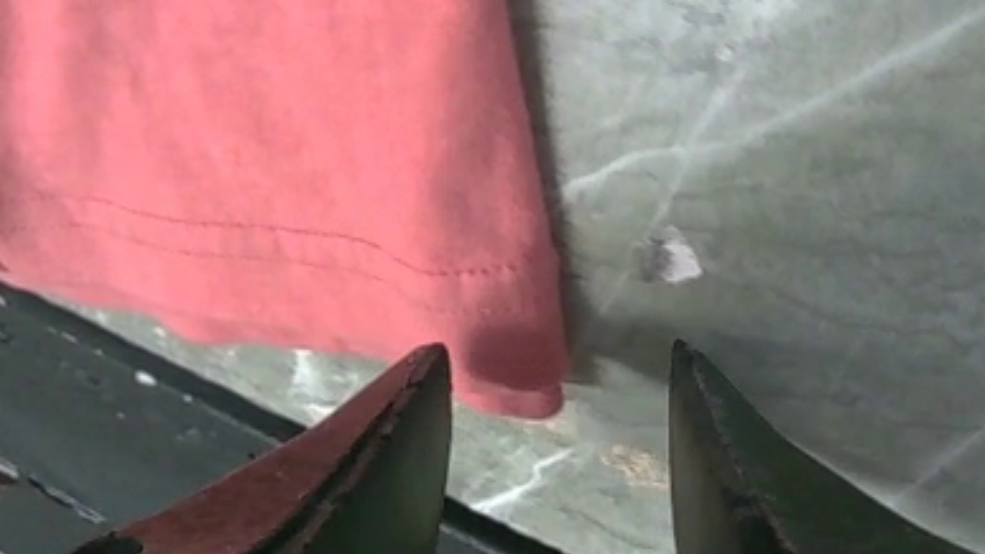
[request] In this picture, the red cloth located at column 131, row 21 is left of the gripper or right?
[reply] The answer is left.
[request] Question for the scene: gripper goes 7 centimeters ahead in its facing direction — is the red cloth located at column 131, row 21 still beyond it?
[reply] No.
